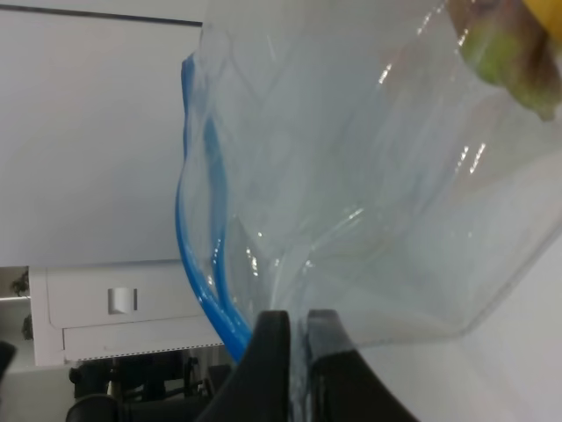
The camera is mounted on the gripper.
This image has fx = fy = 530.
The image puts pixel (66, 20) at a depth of 54.3 cm.
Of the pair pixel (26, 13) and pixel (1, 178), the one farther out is pixel (1, 178).
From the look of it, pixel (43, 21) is 53.9 cm from the camera.
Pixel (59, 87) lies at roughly 57.9 cm from the camera.
